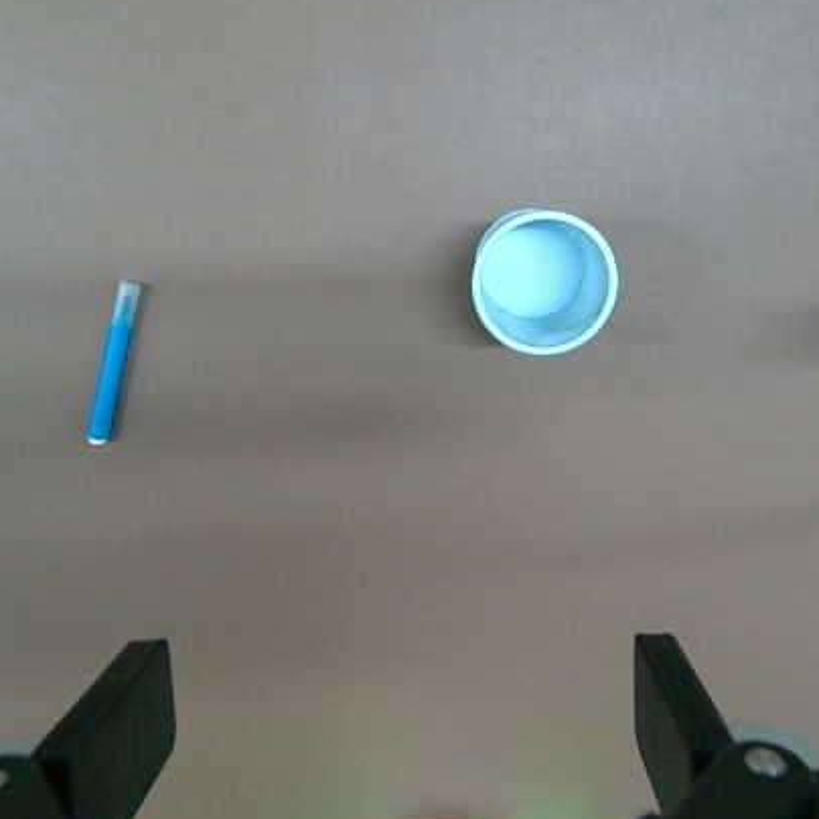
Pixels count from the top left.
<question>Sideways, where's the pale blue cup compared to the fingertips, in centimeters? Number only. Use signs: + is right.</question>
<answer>7.8</answer>
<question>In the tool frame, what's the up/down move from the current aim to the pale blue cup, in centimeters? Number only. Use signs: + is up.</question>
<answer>7.2</answer>
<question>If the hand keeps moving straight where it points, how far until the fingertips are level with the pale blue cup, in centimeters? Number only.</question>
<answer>41.7</answer>
